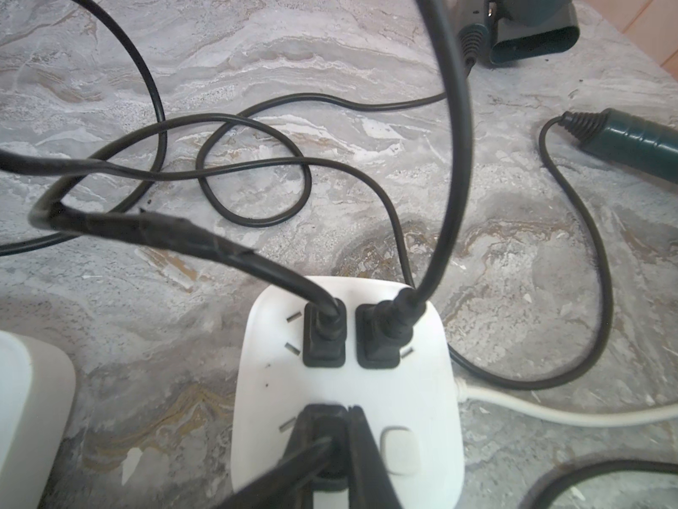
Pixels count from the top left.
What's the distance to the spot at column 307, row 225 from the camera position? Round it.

7 in.

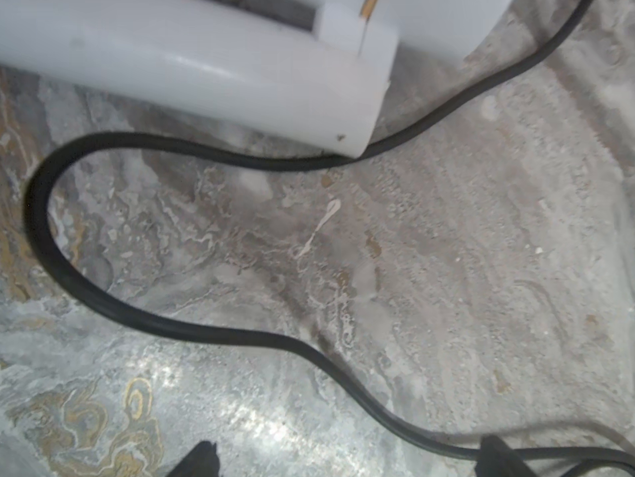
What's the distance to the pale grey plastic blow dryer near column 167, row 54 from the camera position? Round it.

4 in.

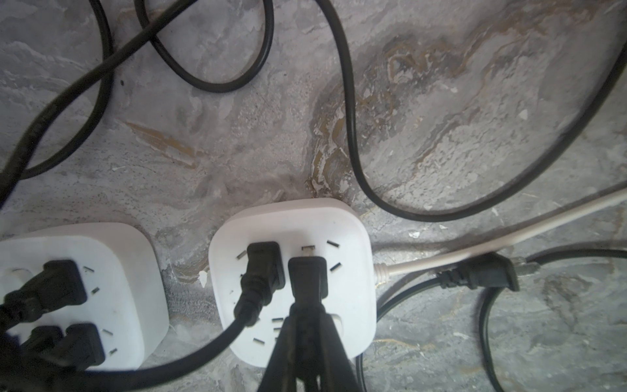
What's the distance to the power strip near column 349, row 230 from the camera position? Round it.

5 in.

